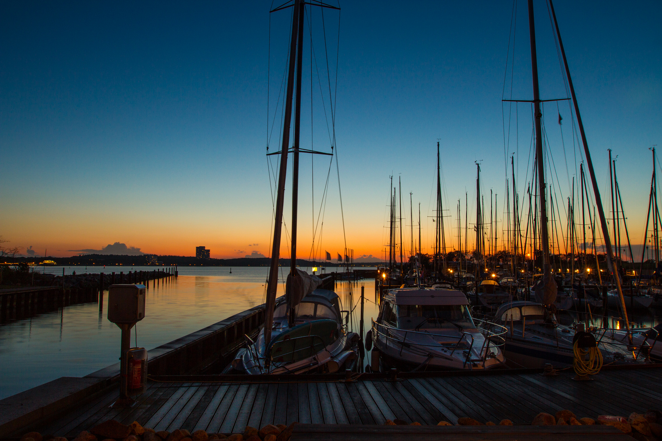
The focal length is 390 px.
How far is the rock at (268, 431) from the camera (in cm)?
449.2
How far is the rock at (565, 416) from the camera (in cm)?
489.5
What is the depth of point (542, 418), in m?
4.70
